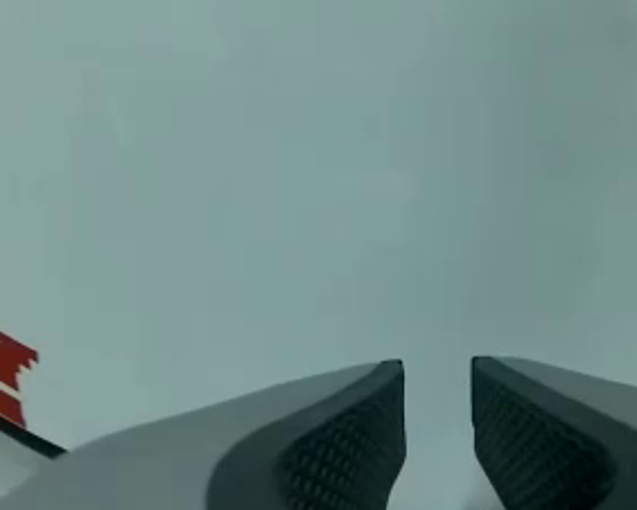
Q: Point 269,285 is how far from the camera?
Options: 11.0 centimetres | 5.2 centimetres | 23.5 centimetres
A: 23.5 centimetres
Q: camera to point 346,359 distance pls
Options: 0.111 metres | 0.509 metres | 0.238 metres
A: 0.238 metres
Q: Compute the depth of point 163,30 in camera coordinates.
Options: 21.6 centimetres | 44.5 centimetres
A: 21.6 centimetres
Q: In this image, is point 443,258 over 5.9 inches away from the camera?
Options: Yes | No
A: Yes
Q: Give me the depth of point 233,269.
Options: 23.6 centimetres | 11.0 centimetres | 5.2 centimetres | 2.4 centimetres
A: 23.6 centimetres
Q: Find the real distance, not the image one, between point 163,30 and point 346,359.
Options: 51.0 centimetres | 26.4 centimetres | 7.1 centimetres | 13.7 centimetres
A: 26.4 centimetres
